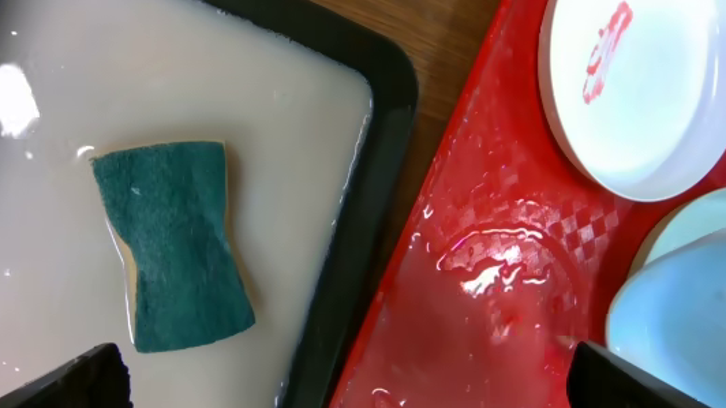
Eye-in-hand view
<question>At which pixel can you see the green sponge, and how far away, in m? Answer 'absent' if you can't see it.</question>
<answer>column 178, row 243, 0.19 m</answer>
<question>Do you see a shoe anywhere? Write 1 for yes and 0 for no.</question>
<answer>0</answer>
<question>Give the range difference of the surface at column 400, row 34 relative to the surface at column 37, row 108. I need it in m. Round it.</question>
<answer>0.06</answer>
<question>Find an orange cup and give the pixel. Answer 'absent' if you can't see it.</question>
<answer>absent</answer>
